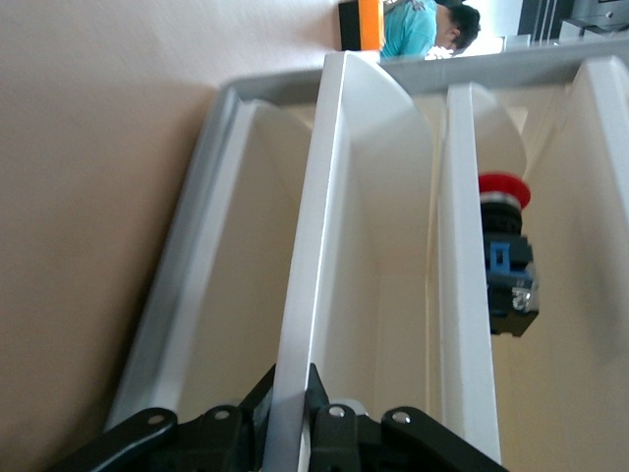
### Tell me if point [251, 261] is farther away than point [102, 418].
yes

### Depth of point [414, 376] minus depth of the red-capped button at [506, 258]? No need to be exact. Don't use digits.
six inches

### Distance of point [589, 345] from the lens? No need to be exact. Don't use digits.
seven inches

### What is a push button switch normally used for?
It is normally pressed to start, stop or otherwise control a machine or circuit.

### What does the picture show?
A black gripper reaches over pale bins with dividers, one of which holds a red-topped push button switch.

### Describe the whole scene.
Pale, open compartments separated by white dividers fill most of the view, and the black fingers of a gripper are at the bottom edge. A red, black and blue push button switch lies in the compartment on the right. A dark-haired person in a teal top is in the background at the top.

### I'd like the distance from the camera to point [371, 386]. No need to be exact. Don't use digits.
twelve inches

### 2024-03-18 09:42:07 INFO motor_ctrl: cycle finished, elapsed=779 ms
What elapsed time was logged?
The logged elapsed time was 779 ms.

